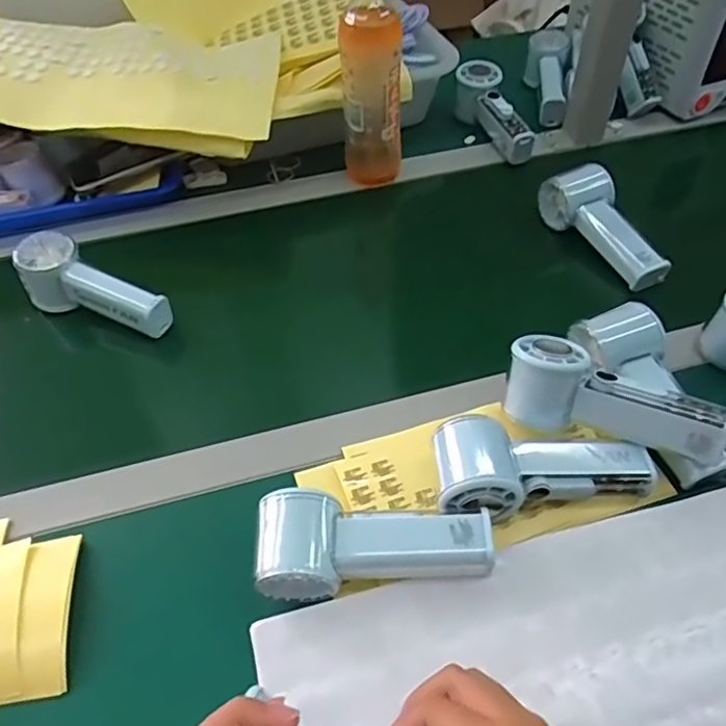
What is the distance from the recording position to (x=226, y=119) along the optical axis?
0.625 metres

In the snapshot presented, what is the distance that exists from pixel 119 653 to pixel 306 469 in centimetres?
17.3

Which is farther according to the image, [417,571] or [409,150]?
[409,150]

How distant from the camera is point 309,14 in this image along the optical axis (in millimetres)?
751

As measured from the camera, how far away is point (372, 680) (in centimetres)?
36.8

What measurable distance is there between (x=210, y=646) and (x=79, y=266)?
14.27 inches

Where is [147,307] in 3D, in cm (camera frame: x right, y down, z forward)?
(-19.3, -5.0, 54.4)

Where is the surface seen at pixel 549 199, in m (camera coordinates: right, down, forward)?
(0.197, -0.173, 0.641)

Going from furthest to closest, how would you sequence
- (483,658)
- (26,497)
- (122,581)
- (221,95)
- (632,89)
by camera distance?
(632,89), (221,95), (26,497), (122,581), (483,658)

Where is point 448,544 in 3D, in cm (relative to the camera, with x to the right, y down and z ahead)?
(5.5, 11.6, 38.7)

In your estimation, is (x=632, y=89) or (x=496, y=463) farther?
(x=632, y=89)

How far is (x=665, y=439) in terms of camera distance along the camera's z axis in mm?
424

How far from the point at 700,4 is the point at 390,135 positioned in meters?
0.382

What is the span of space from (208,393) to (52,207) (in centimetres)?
59.2

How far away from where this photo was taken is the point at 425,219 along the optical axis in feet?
2.905

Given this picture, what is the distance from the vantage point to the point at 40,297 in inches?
22.95

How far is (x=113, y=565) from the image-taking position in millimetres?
422

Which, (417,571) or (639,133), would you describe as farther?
(639,133)

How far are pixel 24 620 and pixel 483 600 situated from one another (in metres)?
0.295

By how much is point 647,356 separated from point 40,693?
1.594 feet

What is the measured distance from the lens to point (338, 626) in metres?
0.389

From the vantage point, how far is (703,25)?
0.688 m

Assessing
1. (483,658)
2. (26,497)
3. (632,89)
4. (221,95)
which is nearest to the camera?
(483,658)
